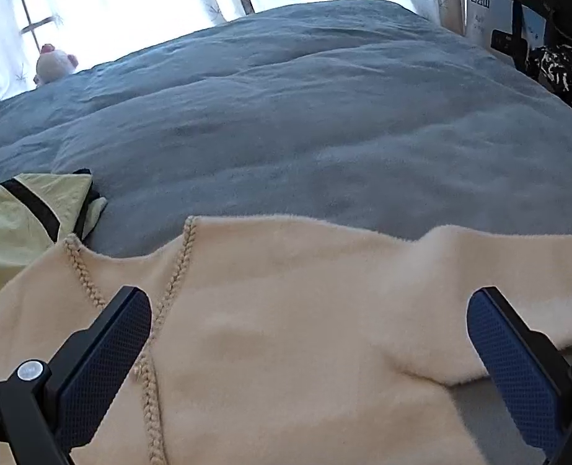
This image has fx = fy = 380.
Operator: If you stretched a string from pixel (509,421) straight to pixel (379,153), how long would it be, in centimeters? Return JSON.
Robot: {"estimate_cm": 39.9}
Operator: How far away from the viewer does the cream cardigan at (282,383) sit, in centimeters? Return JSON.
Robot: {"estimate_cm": 32.9}
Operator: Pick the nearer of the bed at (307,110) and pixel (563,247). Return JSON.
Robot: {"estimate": "pixel (563,247)"}
